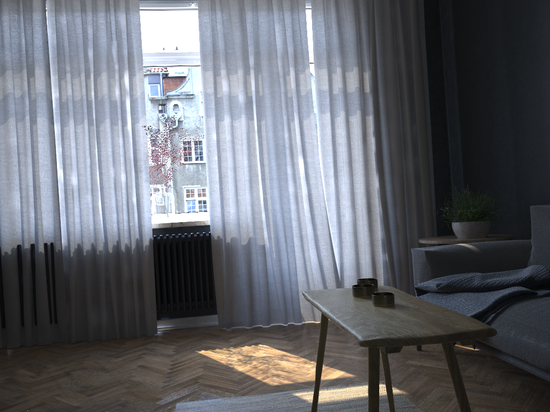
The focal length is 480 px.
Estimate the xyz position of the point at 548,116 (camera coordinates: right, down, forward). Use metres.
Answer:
(1.65, -0.59, 2.88)

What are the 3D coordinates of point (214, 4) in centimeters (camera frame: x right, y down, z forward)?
(-46, -160, 363)

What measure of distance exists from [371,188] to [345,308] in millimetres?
2520

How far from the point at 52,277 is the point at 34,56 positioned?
1.64 metres

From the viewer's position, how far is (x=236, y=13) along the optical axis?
3.70 metres

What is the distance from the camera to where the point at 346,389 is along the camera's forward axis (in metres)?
2.20

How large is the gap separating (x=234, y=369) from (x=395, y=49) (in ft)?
8.99

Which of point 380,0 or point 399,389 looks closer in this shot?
point 399,389

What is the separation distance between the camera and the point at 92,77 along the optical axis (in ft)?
11.6

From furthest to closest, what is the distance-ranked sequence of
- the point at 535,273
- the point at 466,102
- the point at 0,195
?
1. the point at 466,102
2. the point at 0,195
3. the point at 535,273

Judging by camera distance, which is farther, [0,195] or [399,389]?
[0,195]

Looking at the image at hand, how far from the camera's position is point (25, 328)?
344 centimetres

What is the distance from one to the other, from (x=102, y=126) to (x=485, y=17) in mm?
2905

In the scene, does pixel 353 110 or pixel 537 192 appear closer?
pixel 537 192

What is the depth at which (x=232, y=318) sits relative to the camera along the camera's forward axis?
3.64 metres

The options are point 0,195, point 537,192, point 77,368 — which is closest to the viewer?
point 77,368

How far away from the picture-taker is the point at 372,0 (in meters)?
3.79

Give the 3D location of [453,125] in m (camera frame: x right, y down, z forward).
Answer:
(1.50, -0.74, 4.00)

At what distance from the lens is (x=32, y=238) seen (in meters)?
3.51

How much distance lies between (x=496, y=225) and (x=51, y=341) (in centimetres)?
336

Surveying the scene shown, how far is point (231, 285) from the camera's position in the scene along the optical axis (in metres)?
3.64

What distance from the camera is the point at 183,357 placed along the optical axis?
293 centimetres

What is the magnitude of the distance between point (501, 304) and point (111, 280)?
2.62 metres
